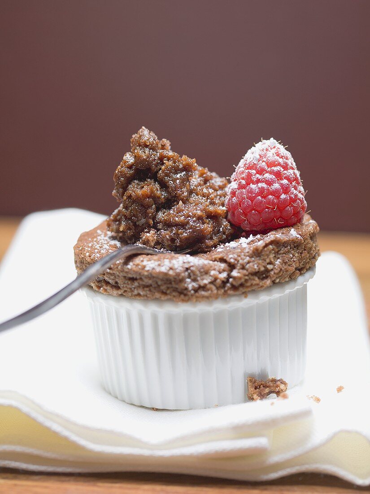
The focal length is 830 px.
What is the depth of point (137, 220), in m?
0.263
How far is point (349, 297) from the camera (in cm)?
31.8
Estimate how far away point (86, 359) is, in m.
0.289
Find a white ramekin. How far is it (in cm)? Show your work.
Location: (199, 345)
Edge pixels: (98, 357), (306, 331)
Size in the image = √((306 - 98)² + (357 - 331)²) = 210 px
Real size ≈ 6.4 cm
Depth = focal length × real size / size in the image = 830 × 6.4 / 210 = 25.3 cm
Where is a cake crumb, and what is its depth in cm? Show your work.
Location: (265, 388)
Edge pixels: (247, 390), (287, 385)
Size in the image = √((287 - 247)² + (390 - 385)²) = 40 px
Real size ≈ 1.2 cm
Depth = focal length × real size / size in the image = 830 × 1.2 / 40 = 24.9 cm
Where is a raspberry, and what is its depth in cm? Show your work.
Location: (266, 189)
Edge pixels: (260, 231), (274, 139)
Size in the image = √((274 - 260)² + (231 - 139)²) = 93 px
Real size ≈ 2.9 cm
Depth = focal length × real size / size in the image = 830 × 2.9 / 93 = 25.9 cm
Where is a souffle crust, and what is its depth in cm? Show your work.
Location: (202, 267)
Edge pixels: (78, 271), (317, 258)
Size in the image = √((317 - 78)² + (271 - 258)²) = 239 px
Real size ≈ 7.1 cm
Depth = focal length × real size / size in the image = 830 × 7.1 / 239 = 24.7 cm
